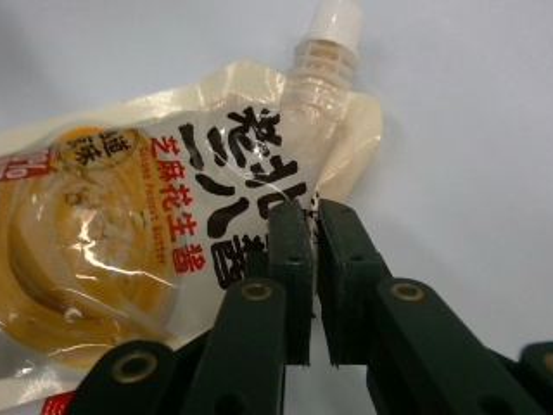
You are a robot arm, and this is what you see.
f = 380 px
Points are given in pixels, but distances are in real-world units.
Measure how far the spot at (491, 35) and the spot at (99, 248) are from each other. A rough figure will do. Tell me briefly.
About 16 cm.
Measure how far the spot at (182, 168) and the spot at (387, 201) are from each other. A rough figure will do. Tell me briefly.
About 7 cm.
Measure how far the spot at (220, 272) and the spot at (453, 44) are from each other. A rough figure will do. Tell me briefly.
About 13 cm.
